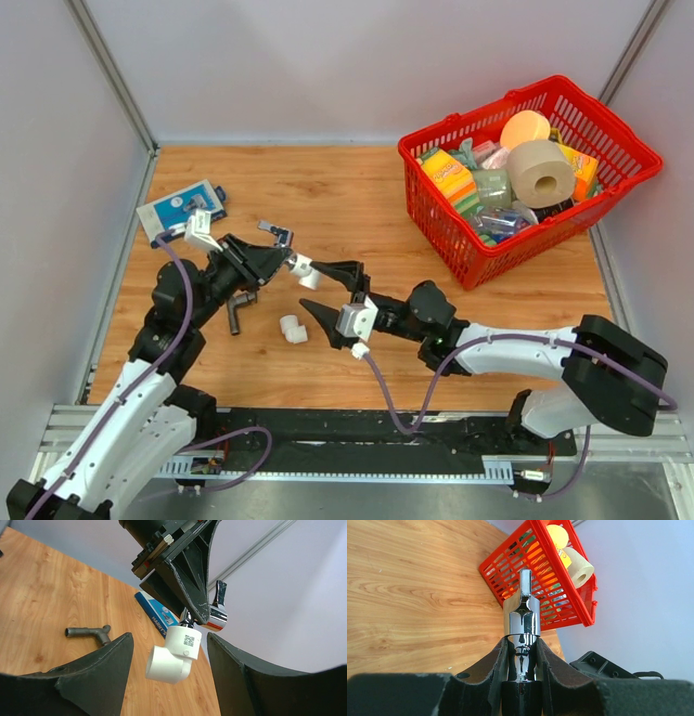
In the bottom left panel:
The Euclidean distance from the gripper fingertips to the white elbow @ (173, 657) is 0.032 meters.
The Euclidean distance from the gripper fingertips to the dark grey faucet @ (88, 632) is 0.293 meters.
